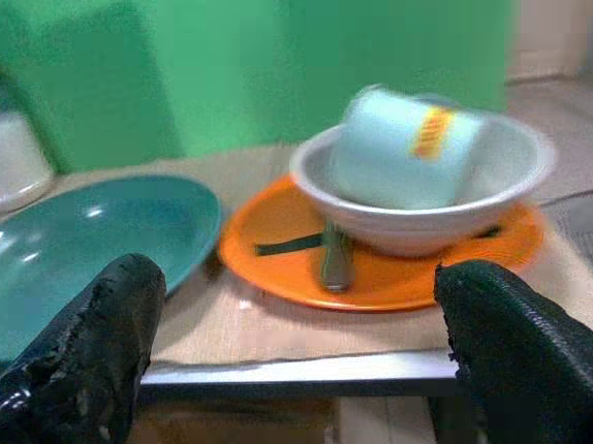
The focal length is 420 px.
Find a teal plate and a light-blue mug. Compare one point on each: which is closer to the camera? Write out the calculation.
Teal plate: at (26, 267), depth ≈ 36.1 cm
Light-blue mug: at (404, 149), depth ≈ 26.5 cm
Comparison: 26.5 < 36.1
Closer to the camera: light-blue mug
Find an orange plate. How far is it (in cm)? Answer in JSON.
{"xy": [388, 283], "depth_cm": 27.7}
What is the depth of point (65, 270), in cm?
36.4
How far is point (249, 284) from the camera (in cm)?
30.5
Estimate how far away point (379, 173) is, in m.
0.277
